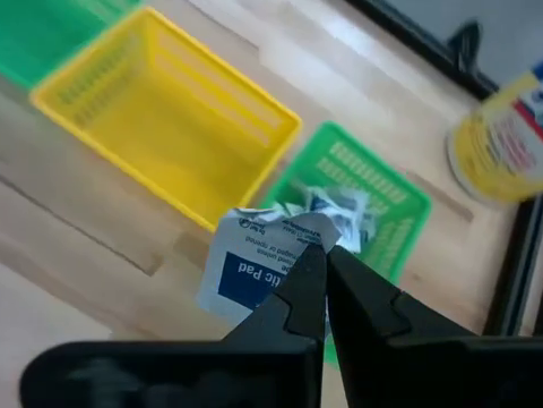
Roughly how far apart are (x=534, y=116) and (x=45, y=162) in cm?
38.6

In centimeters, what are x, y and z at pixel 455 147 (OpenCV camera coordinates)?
(19.3, -5.9, 37.2)

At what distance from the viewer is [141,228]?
0.955 feet

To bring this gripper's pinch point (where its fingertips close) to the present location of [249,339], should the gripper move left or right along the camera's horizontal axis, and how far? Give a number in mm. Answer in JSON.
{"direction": "left", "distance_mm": 22}

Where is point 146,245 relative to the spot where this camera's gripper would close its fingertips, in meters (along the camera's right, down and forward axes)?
(-0.113, 0.013, 0.180)

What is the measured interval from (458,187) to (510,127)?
9.0 centimetres

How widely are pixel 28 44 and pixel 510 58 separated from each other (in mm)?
511

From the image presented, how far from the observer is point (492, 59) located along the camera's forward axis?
0.43 meters

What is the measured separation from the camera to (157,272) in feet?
0.93

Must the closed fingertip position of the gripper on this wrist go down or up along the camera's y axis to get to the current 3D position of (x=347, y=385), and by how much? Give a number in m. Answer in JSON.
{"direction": "down", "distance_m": 0.023}

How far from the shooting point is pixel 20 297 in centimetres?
25.9

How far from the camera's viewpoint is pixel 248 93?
0.29 meters

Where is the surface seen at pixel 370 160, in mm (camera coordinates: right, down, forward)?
(81, -36, 296)

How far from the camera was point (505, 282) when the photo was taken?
35.0cm

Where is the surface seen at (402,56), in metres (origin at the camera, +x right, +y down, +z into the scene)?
(0.151, -0.170, 0.414)

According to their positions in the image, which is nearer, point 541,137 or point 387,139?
point 541,137

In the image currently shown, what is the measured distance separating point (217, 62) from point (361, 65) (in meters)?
0.18

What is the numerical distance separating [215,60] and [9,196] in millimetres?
179

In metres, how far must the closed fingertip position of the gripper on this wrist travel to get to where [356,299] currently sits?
0.03

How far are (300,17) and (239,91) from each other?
15.8 cm

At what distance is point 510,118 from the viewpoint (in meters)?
0.30

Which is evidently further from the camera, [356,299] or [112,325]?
[112,325]

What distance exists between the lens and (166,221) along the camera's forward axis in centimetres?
29.7

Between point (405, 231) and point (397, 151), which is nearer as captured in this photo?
point (405, 231)

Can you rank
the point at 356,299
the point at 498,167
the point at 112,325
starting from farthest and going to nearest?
the point at 498,167
the point at 112,325
the point at 356,299

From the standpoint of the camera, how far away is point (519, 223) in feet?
1.24

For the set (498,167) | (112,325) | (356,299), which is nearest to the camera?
(356,299)
